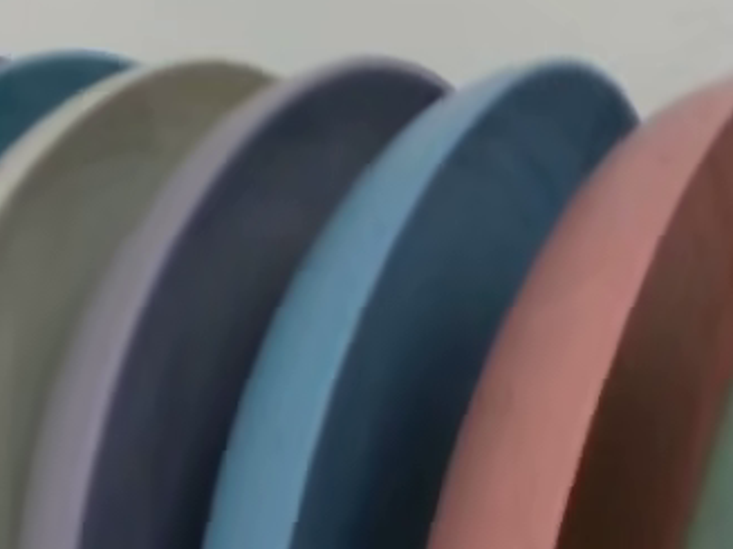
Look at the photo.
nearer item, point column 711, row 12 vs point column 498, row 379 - point column 498, row 379
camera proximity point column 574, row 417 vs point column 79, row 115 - point column 574, row 417
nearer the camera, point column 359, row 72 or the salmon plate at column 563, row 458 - the salmon plate at column 563, row 458
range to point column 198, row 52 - 44 cm
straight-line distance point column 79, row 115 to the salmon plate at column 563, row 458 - 12 cm
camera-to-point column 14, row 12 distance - 47 cm
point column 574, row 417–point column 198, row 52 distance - 28 cm
